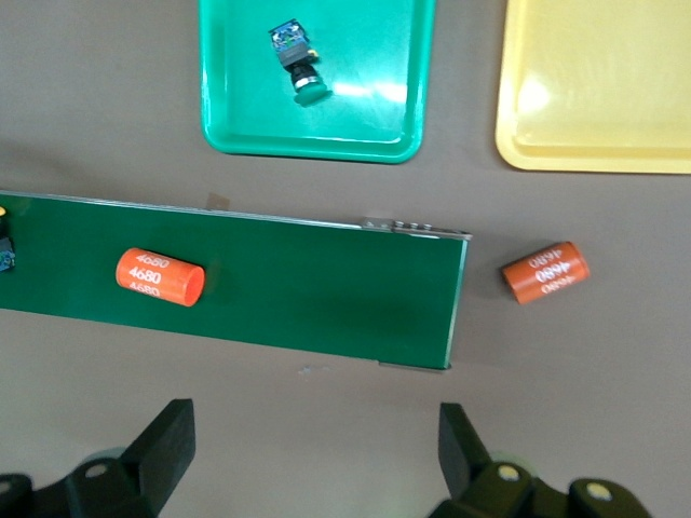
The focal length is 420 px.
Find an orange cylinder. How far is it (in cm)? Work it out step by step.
Position in the image: (152, 274)
Edge pixels: (117, 263), (202, 289)
Size in pixels = √((202 - 117)² + (289 - 263)²) = 89 px
Actual size ≈ 9.8 cm
Distance from the camera = focal length × actual size / size in pixels = 420 × 9.8 / 89 = 46.2 cm
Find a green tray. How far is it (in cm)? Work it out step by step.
Position in the image: (373, 45)
Edge pixels: (201, 81), (427, 81)
Size in pixels = 427 - 201 = 226 px
Actual size ≈ 25.2 cm
Distance from the camera = focal length × actual size / size in pixels = 420 × 25.2 / 226 = 46.8 cm
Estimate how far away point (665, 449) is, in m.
0.530
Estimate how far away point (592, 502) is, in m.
0.092
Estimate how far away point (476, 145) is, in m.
0.469
